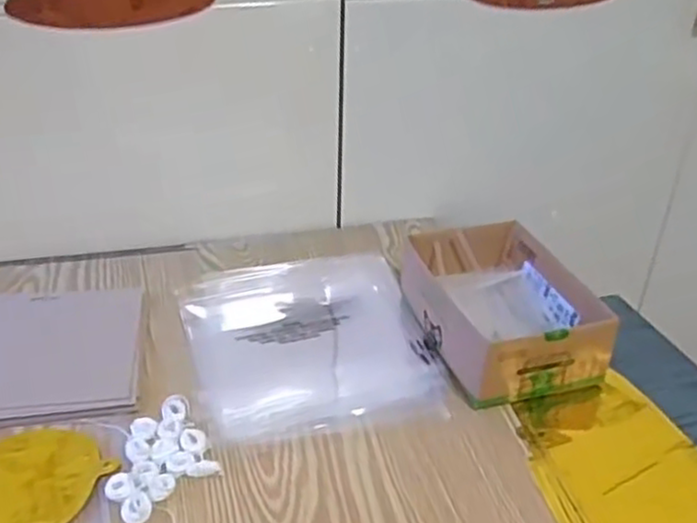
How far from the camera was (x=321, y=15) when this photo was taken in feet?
2.51

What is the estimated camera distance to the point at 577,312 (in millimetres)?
641

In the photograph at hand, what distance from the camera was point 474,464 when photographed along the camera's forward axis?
553 millimetres

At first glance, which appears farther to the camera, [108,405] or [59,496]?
[108,405]

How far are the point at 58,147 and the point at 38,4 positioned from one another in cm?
15.6

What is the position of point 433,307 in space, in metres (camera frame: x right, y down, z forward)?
(0.078, 0.043, 0.662)

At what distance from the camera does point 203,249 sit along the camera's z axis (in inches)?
32.65

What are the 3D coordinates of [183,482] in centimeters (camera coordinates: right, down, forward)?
(-12.3, 16.5, 52.2)

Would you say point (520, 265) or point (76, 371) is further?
point (520, 265)

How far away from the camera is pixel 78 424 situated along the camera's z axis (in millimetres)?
569

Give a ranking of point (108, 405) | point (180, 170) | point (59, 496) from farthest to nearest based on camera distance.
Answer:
point (180, 170) > point (108, 405) > point (59, 496)

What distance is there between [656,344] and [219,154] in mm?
517

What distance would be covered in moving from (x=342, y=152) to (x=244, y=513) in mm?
467

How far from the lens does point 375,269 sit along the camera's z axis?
0.78 metres

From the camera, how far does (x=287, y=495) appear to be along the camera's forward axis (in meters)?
0.52

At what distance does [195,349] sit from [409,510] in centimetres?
25.2

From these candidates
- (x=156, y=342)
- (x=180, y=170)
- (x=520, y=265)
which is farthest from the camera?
(x=180, y=170)

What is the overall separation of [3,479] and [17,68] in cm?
41.4

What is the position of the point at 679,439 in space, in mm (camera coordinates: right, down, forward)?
(263, 142, 580)

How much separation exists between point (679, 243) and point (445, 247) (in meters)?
0.84

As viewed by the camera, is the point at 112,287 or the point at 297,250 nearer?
the point at 112,287

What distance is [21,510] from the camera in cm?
49.5

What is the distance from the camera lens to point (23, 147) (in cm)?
75.1
